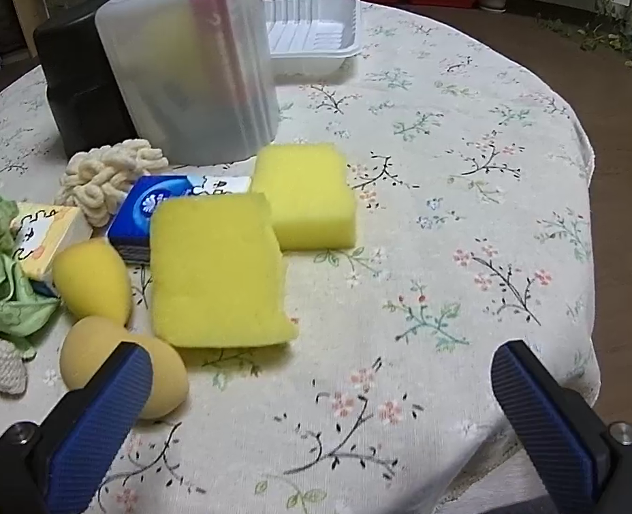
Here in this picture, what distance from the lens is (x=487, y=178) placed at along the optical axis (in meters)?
0.257

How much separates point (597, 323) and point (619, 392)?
0.152 meters

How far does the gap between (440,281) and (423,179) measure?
80 millimetres

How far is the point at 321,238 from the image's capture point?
0.215 metres

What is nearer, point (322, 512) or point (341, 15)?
point (322, 512)

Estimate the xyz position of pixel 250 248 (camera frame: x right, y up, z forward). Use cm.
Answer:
(-2.7, 0.3, 17.3)

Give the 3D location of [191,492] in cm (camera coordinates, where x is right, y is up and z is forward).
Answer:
(-5.0, -9.5, 14.4)

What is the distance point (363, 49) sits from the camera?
391 millimetres

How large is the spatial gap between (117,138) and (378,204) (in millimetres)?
198

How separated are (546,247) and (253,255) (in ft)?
0.539

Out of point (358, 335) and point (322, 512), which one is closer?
point (322, 512)

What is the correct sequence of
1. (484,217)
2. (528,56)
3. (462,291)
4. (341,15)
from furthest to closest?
(528,56) > (341,15) > (484,217) > (462,291)

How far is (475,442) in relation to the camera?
0.508 ft

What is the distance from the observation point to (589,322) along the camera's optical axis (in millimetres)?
202

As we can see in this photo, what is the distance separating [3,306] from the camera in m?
0.167

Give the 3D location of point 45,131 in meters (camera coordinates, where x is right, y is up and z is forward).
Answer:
(-0.269, 0.118, 0.337)

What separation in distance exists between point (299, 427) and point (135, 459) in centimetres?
7.3

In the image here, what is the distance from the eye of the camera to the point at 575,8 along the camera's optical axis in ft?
5.682

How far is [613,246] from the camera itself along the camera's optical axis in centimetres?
79.2

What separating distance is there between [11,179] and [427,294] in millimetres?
343

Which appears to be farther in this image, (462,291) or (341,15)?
(341,15)

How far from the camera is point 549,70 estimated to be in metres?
1.326

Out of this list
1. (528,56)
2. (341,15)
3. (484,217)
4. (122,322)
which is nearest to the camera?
(122,322)
